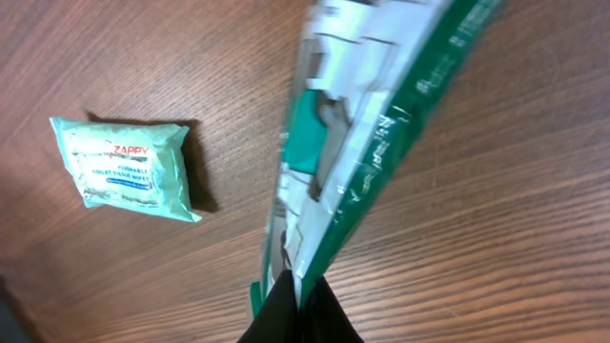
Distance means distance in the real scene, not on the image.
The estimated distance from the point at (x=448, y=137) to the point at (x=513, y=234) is 7.4 cm.
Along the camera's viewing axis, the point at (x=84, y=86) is 26.0 cm out.
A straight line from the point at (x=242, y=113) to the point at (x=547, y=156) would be 19.0 cm long.
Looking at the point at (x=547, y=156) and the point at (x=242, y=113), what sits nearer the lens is the point at (x=547, y=156).
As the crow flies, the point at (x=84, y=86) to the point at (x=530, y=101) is 32.5 cm.
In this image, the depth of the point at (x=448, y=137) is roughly 18.4 cm.
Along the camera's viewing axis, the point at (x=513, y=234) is 18.9 cm out.
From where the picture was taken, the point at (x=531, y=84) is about 16.3 cm away.
